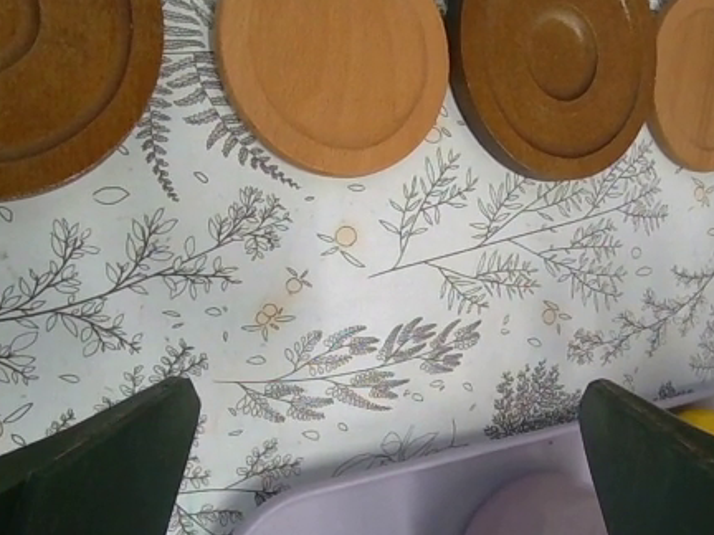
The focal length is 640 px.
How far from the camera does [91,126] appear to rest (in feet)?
0.662

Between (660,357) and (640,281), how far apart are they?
44 millimetres

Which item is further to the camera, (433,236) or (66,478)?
(433,236)

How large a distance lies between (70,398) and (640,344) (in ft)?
0.849

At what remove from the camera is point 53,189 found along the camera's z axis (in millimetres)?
202

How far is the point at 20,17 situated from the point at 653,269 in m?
0.285

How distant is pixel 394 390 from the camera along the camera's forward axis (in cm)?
25.8

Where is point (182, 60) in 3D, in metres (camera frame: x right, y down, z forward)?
(-0.057, -0.068, 0.222)

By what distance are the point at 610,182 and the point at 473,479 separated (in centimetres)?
15.4

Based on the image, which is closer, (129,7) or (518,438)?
(129,7)

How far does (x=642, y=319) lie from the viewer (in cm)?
31.5

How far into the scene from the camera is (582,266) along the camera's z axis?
298mm

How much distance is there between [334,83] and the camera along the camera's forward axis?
238mm

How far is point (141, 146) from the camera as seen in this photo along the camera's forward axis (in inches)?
8.57

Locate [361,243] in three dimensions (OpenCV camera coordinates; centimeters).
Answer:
(0.2, -0.9, 25.1)

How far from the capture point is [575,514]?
9.39 inches

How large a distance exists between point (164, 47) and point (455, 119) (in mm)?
114

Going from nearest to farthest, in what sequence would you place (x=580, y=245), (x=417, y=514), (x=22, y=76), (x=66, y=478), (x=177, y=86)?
(x=66, y=478)
(x=22, y=76)
(x=177, y=86)
(x=417, y=514)
(x=580, y=245)

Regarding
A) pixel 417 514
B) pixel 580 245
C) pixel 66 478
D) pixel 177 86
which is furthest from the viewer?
pixel 580 245

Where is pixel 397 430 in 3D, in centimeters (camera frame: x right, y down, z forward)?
(1.7, 6.7, 26.0)

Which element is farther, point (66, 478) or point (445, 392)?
point (445, 392)

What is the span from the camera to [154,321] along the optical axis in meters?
0.220

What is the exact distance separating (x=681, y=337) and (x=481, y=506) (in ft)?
0.486
